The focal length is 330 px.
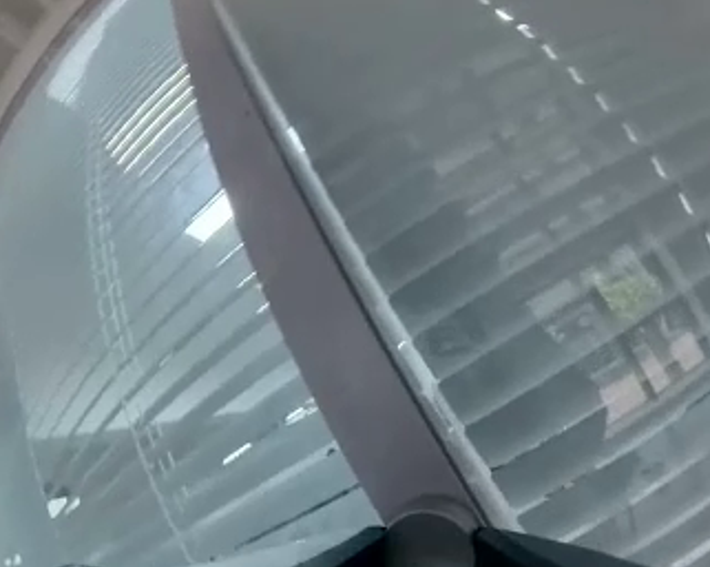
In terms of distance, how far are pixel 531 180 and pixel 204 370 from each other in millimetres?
176

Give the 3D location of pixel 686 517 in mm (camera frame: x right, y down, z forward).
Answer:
(130, 86, 68)

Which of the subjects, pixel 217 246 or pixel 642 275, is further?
pixel 217 246

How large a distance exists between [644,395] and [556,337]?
0.141ft

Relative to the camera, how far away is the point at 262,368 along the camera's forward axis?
0.509ft

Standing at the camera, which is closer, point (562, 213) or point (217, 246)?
point (562, 213)

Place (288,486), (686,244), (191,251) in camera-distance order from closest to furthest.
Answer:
1. (686,244)
2. (288,486)
3. (191,251)

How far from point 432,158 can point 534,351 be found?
0.09m

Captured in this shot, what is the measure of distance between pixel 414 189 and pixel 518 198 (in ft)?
0.14

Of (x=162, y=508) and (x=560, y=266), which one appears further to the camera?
(x=162, y=508)

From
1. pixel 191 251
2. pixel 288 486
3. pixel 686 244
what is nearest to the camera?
pixel 686 244

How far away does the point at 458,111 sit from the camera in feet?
0.47

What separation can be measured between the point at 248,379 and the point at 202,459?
0.05 metres

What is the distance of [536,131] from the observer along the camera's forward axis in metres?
0.13

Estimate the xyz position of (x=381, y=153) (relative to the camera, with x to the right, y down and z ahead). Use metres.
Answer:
(0.010, -0.057, 0.151)

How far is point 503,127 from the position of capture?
0.447 feet

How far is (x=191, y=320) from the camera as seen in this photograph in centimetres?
17.8

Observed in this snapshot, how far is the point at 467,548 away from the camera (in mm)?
77

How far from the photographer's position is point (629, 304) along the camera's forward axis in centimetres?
10.2

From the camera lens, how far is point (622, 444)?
88mm

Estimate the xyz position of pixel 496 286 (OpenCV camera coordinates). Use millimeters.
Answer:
(53, 0, 121)

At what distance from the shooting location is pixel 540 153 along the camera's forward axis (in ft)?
0.42

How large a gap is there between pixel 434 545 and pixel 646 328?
0.11 meters
